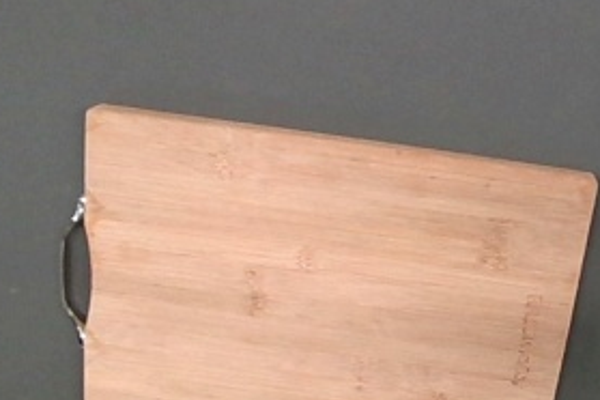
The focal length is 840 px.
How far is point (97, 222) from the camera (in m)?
0.56
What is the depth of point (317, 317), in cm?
57.0
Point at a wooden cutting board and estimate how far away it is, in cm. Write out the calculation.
Pixel: (312, 297)
Endpoints: (91, 266), (566, 334)
Apparent size = sqrt((566 - 91)^2 + (334 - 266)^2) = 480 px
True size: about 32.7 cm
Distance from the camera = focal length * true size / apparent size = 840 * 32.7 / 480 = 57.2 cm
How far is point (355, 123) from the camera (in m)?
0.54
